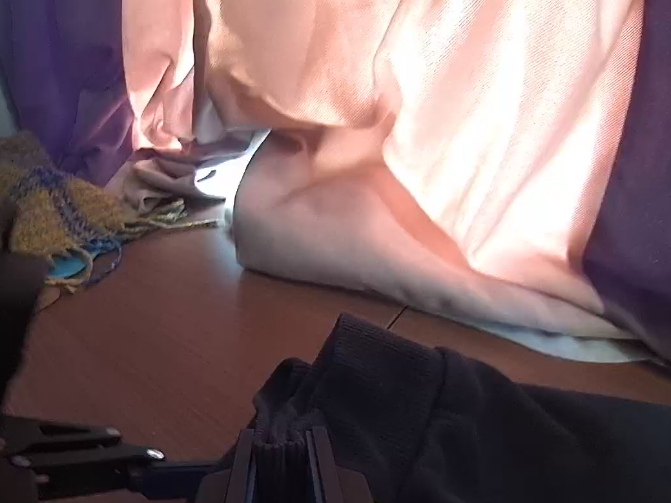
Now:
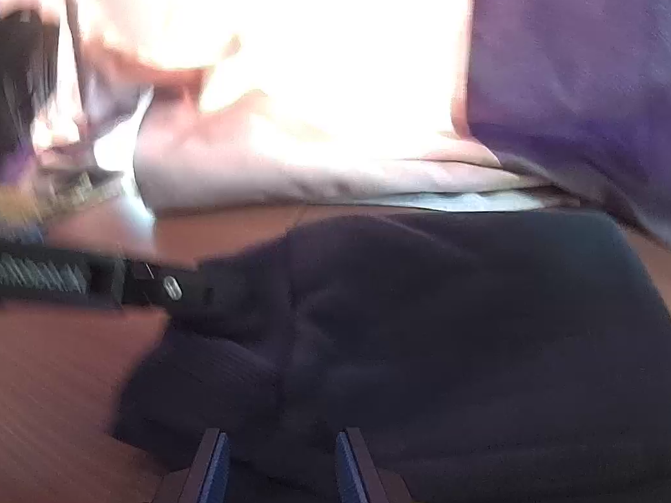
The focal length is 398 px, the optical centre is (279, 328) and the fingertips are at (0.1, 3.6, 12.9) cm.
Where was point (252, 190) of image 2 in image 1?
[353, 278]
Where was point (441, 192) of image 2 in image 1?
[540, 330]
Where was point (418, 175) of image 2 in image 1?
[522, 308]
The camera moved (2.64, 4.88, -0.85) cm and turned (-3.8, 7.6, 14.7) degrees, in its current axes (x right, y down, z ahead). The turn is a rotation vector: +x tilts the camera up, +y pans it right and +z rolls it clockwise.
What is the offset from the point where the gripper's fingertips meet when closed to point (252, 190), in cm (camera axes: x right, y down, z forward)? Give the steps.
Same point in image 1: (353, 278)
Lens distortion: too large to triangulate
Estimated depth ≈ 32.7 cm
Right of the camera ≈ -2.4 cm
Down from the camera ≈ -11.9 cm
From the fingertips = (right, down, depth) - fingertips = (-2.4, -11.9, 32.7) - (0.1, 3.6, 12.9) = (-2.5, -15.5, 19.8) cm
If I closed now, would that point be between the fingertips? no
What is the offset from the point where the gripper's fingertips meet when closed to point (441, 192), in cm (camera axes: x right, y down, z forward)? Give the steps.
Same point in image 1: (540, 330)
Lens distortion: too large to triangulate
Estimated depth ≈ 30.3 cm
Right of the camera ≈ 13.7 cm
Down from the camera ≈ -11.5 cm
From the fingertips = (right, down, depth) - fingertips = (13.7, -11.5, 30.3) - (0.1, 3.6, 12.9) = (13.6, -15.1, 17.4) cm
If I closed now, would that point be between the fingertips? no
